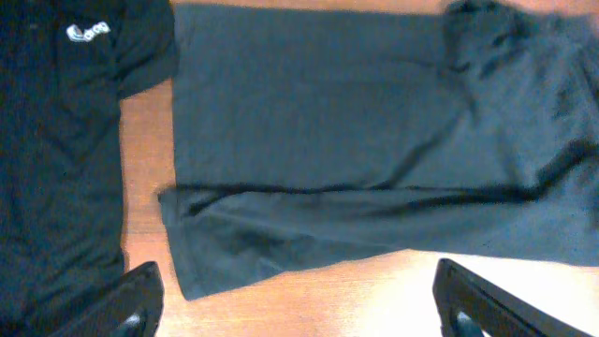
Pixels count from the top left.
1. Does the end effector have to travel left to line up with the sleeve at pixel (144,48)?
yes
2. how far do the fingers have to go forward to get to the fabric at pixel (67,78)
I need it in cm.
29.2cm
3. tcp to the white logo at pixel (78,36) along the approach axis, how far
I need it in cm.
31.9cm
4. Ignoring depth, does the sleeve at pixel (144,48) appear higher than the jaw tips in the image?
yes
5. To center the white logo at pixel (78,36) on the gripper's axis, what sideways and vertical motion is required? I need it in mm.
264mm to the left; 56mm up
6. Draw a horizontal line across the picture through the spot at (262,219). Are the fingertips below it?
yes
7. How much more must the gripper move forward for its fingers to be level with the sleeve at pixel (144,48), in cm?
32.5cm
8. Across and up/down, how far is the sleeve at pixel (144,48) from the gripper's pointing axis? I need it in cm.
19.0cm to the left; 4.3cm up
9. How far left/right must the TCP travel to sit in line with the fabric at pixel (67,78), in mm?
272mm to the left
